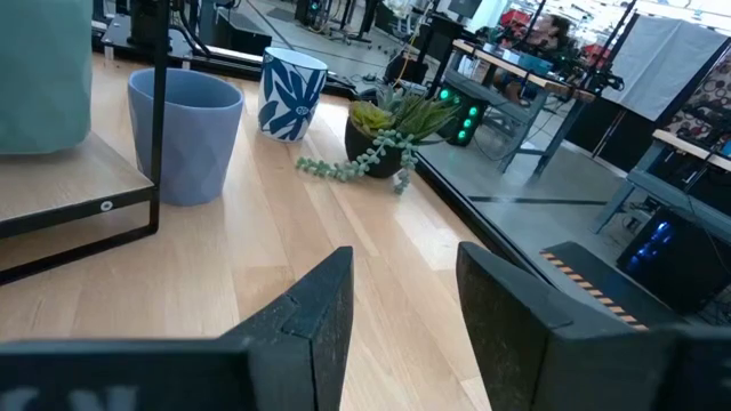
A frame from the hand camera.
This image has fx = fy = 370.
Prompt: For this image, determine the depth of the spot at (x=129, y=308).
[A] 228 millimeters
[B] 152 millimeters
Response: [A]

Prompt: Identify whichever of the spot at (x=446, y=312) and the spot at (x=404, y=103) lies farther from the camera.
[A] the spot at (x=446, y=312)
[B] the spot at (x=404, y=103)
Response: [B]

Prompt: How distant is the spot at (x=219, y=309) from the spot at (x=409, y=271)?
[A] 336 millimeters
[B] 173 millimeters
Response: [B]

